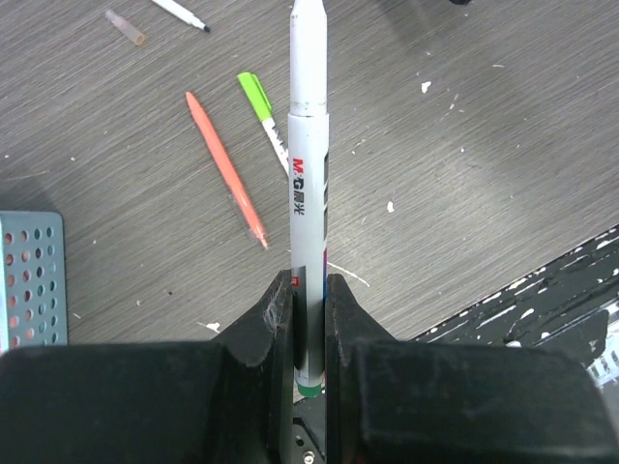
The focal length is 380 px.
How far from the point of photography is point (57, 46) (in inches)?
12.27

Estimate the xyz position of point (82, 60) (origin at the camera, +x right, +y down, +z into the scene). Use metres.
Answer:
(-0.190, -0.145, 0.313)

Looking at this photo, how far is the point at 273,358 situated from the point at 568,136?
14.20 inches

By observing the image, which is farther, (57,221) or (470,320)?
(470,320)

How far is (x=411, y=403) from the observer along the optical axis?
0.032 metres

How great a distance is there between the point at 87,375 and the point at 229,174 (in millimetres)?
294

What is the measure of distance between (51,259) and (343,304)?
29.9 centimetres

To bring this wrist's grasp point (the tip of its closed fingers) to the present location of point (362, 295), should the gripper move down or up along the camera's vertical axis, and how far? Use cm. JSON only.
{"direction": "down", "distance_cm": 3.8}

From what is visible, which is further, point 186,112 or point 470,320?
point 470,320

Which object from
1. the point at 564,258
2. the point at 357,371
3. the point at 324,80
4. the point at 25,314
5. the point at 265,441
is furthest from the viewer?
the point at 564,258

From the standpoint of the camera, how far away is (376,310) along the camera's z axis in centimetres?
34.1

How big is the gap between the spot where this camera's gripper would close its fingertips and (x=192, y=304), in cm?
21.7

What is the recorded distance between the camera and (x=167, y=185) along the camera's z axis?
32.5cm

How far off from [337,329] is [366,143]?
0.260m

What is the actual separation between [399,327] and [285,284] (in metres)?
0.245

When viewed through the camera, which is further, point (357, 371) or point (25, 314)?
point (25, 314)

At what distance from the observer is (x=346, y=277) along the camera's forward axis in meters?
0.337

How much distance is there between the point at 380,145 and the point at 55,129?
10.90 inches

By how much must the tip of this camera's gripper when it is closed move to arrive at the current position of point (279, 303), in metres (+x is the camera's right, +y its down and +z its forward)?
(-0.007, 0.003, -0.041)

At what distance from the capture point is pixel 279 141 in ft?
1.041

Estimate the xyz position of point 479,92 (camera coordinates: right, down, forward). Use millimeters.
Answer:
(145, -121, 323)

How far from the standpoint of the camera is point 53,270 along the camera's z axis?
0.310 metres

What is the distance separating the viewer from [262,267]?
1.097ft

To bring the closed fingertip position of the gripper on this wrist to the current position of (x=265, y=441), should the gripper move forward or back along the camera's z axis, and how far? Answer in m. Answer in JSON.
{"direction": "back", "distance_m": 0.077}

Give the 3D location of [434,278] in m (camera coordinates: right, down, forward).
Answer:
(0.112, 0.041, 0.339)

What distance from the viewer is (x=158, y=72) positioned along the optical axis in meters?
0.316

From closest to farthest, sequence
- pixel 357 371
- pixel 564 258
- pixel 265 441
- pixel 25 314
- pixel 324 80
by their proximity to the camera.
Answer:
pixel 357 371 → pixel 265 441 → pixel 324 80 → pixel 25 314 → pixel 564 258
